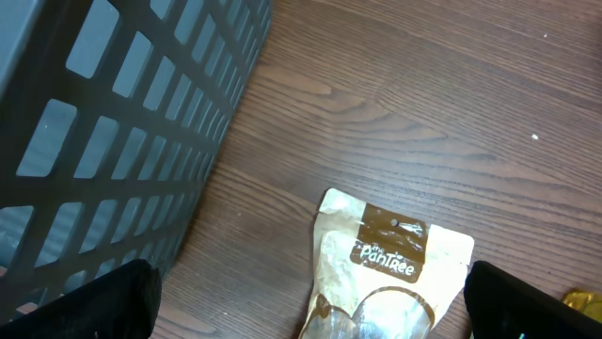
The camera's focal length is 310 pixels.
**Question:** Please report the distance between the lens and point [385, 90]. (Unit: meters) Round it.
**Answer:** 0.33 m.

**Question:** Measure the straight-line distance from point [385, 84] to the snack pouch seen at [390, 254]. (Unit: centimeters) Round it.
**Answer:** 18 cm.

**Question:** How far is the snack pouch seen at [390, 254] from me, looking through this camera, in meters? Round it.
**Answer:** 0.30 m.

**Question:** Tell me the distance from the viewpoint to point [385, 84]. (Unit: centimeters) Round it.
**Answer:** 33 cm.

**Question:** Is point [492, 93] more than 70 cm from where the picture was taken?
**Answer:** No.

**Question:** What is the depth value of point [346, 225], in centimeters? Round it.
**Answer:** 31 cm.

